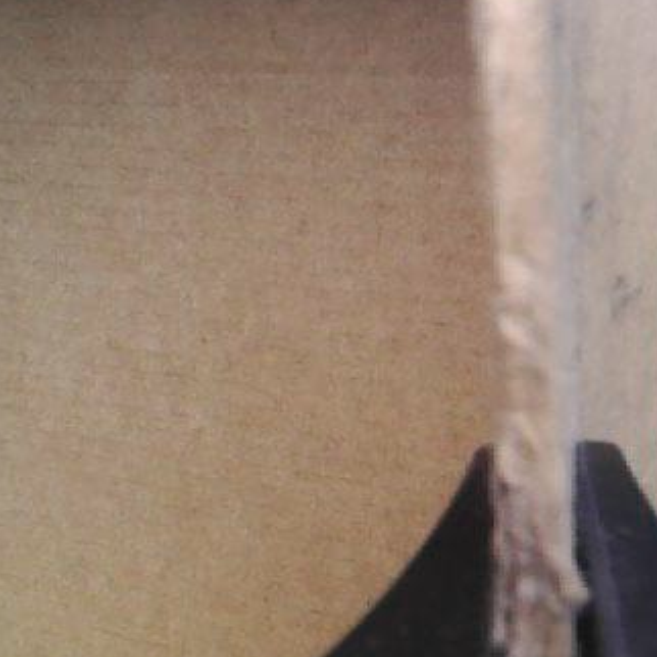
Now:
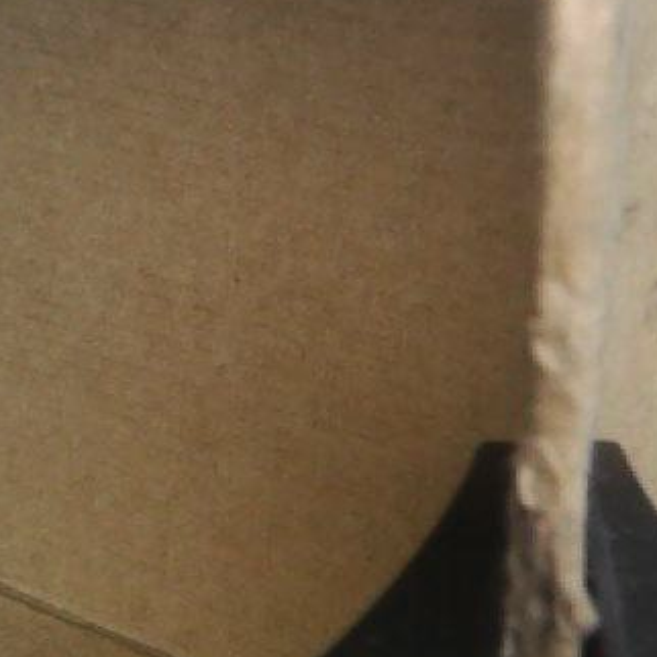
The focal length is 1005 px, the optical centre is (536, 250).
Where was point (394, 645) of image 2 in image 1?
on the gripper
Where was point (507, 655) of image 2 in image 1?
on the gripper
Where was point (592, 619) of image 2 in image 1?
on the gripper
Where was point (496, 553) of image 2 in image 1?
on the gripper
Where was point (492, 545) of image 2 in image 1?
on the gripper
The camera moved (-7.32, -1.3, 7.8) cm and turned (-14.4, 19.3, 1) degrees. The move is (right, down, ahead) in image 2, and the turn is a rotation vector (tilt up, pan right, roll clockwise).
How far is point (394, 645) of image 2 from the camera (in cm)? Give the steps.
Match in image 1: it moves with the camera, so can't triangulate
Estimated depth ~ 7.6 cm
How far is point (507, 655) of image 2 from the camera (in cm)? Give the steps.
Match in image 1: it moves with the camera, so can't triangulate
Estimated depth ~ 7.6 cm
